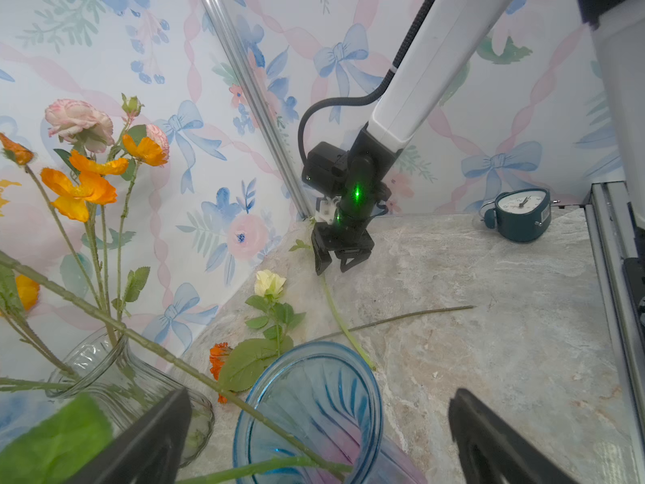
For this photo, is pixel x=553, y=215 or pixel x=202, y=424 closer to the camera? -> pixel x=202, y=424
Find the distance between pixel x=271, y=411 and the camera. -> 197 millimeters
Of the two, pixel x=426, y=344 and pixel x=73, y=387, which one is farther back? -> pixel x=426, y=344
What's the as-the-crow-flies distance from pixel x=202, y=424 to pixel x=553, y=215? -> 699 millimeters
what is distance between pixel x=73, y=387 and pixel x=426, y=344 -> 449 millimeters
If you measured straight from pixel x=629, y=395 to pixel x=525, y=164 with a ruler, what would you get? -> 414 millimeters
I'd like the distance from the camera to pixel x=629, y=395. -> 284 millimeters
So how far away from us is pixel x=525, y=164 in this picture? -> 558 millimeters
